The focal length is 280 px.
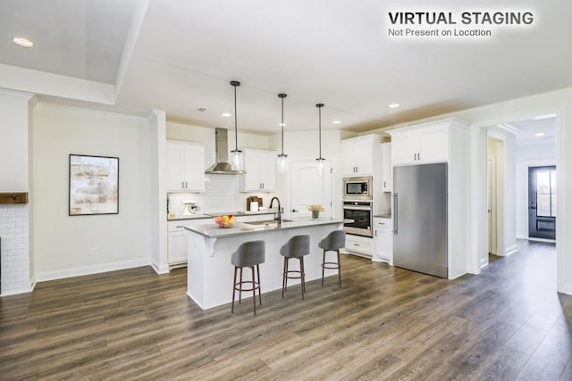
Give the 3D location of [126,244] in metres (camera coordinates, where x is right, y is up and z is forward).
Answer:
(-2.87, -0.98, 5.09)

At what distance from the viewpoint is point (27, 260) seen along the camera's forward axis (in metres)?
3.91

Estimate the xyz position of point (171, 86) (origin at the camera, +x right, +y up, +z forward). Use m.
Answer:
(-1.49, 1.35, 3.68)

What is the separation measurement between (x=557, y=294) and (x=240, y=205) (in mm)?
5517

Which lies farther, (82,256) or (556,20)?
(82,256)

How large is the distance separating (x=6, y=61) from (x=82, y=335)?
340 centimetres

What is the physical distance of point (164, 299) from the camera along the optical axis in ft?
12.0

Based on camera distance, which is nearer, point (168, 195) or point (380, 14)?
point (380, 14)

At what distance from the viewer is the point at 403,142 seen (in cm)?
504

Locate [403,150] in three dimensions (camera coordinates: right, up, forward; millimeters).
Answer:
(2090, 715, 5039)

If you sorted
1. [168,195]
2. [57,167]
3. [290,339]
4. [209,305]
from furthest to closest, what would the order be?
1. [168,195]
2. [57,167]
3. [209,305]
4. [290,339]

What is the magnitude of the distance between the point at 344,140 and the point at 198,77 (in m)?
3.66

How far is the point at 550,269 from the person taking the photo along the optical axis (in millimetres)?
4910

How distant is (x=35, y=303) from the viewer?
3.51 metres

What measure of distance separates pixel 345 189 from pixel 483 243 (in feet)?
8.72

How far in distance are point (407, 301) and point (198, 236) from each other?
2766 millimetres

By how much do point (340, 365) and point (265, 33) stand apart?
9.31 feet

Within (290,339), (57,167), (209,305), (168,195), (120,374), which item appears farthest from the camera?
(168,195)

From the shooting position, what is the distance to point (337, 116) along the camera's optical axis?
17.1 ft

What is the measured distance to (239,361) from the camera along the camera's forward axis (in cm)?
235

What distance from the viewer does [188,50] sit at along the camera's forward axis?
271 cm

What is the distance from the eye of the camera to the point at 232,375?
7.14ft

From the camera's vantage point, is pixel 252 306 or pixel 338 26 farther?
pixel 252 306
